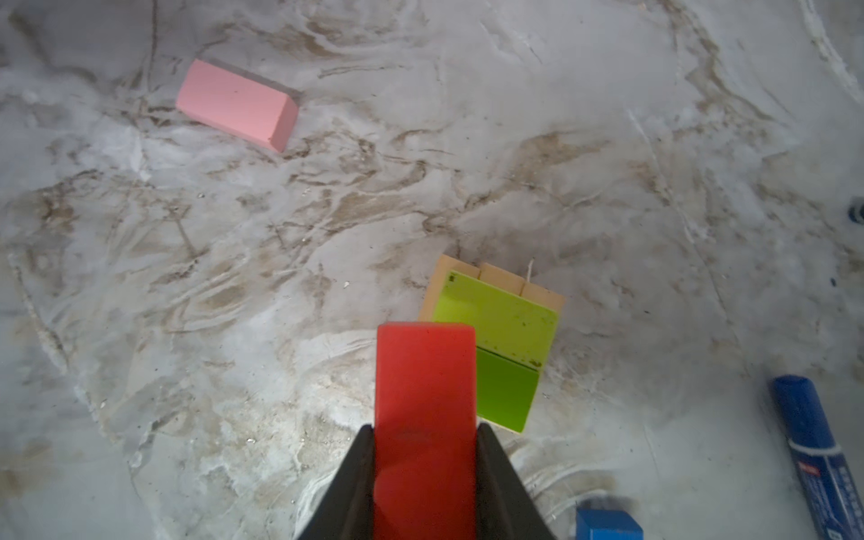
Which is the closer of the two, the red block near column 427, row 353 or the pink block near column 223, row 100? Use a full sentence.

Between the red block near column 427, row 353 and the pink block near column 223, row 100, the one closer to the camera is the red block.

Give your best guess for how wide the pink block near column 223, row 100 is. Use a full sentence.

Edge to edge, the pink block near column 223, row 100 spans 3.1 centimeters.

